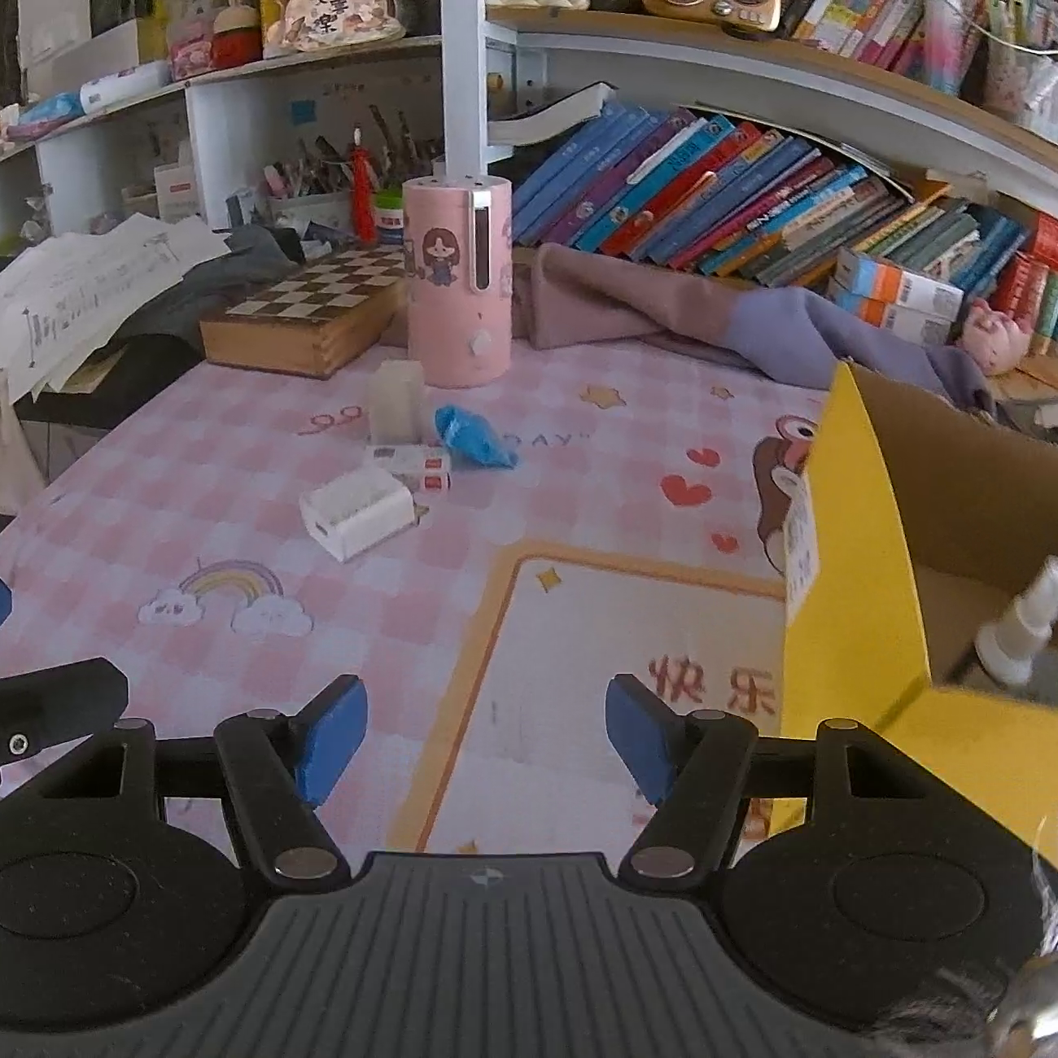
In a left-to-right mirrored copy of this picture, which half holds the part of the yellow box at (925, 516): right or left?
left
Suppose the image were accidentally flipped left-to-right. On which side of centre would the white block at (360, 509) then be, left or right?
right
